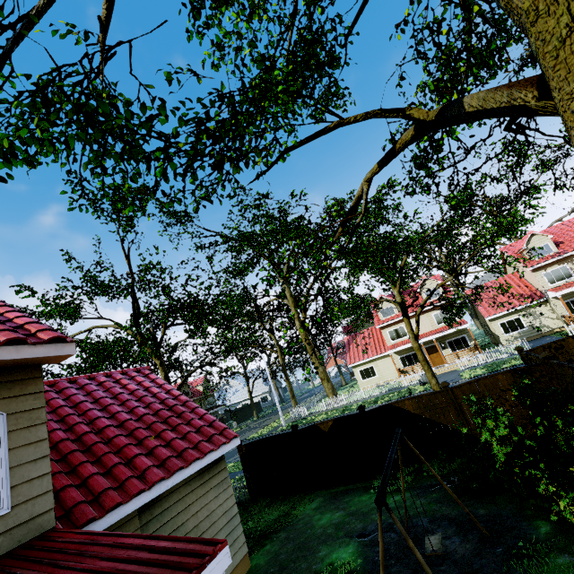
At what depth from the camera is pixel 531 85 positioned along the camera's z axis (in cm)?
186

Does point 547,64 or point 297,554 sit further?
point 297,554

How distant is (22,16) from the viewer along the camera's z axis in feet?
16.9

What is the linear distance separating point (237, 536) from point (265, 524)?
258 cm

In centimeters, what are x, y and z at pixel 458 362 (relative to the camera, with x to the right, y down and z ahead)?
(1558, 687, 2603)

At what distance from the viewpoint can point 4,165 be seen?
5758 mm

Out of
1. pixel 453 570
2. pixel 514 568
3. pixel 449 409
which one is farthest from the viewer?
pixel 449 409

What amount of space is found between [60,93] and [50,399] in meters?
8.13

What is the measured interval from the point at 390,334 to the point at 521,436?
26065mm

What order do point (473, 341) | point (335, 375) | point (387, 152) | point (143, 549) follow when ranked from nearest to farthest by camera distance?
point (143, 549) → point (387, 152) → point (473, 341) → point (335, 375)

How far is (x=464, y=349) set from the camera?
28.9m

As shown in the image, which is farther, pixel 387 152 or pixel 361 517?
pixel 361 517

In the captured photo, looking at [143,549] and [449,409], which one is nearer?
[143,549]

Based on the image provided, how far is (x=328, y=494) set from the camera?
35.2ft

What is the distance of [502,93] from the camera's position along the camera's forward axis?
2127 millimetres

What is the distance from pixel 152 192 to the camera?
3.29 meters

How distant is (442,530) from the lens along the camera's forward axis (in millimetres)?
6738

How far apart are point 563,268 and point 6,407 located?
3698cm

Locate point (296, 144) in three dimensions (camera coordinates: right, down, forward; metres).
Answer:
(0.12, -1.79, 3.62)

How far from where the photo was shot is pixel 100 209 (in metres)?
12.3

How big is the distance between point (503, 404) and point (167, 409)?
10.7 meters

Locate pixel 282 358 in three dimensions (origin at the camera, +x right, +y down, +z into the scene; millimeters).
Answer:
(-715, 10333, 41594)

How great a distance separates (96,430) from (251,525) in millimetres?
7058
